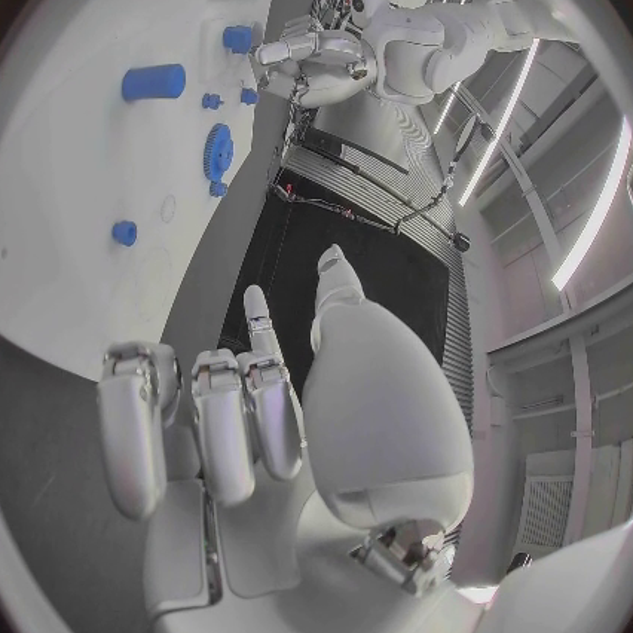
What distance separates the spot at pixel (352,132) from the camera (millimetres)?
approximately 577 mm
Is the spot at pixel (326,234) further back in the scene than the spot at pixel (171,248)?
yes
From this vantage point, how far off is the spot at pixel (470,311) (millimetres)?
approximately 1574 mm
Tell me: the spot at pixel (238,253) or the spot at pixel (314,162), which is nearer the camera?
the spot at pixel (238,253)
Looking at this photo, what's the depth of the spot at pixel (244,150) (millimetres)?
approximately 315 mm
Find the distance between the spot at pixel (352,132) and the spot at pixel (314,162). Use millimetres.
approximately 587 mm
